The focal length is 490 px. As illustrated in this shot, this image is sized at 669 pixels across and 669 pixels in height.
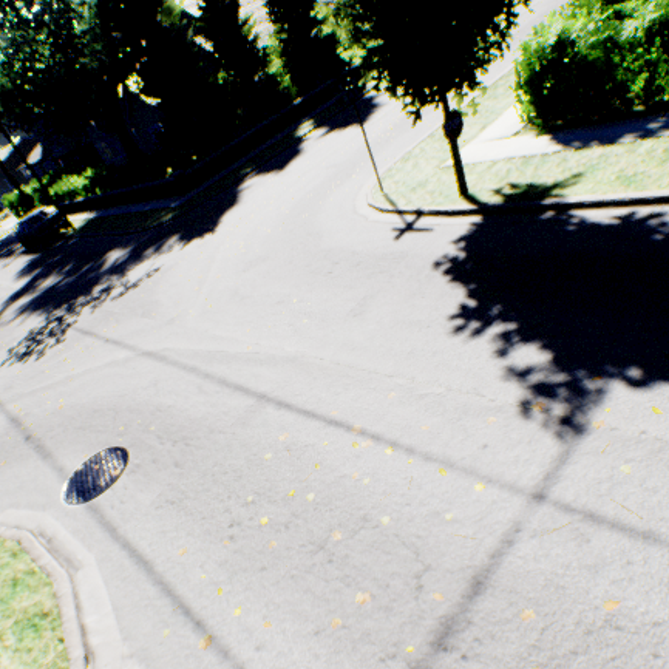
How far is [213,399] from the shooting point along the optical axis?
25.5 ft

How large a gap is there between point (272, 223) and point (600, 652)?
1270cm

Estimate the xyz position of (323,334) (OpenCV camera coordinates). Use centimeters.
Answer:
(-19, 3, 813)

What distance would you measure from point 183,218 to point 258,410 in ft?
46.9

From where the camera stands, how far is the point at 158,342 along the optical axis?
10.5 m

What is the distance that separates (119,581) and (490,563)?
4.07m

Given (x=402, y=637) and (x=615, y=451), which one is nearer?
(x=402, y=637)

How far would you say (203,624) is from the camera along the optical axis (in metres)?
4.41

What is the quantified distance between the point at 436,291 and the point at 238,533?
187 inches

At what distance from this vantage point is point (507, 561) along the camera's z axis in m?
3.94

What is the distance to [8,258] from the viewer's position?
3035cm

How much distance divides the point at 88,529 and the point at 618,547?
6131mm

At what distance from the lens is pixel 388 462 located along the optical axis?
530 centimetres

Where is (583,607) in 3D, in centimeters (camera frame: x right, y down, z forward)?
(180, 199, 346)

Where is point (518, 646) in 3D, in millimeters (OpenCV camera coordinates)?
(1324, 2253, 3383)

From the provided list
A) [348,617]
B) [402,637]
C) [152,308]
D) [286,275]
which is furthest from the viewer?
[152,308]

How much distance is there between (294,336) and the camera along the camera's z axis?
8.45 meters

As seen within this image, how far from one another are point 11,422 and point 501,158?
465 inches

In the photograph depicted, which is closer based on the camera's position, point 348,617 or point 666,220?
point 348,617

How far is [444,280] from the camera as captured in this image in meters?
8.11

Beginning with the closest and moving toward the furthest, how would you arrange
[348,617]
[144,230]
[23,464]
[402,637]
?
[402,637]
[348,617]
[23,464]
[144,230]

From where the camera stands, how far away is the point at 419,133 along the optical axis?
52.0 feet

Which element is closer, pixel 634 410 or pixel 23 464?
pixel 634 410
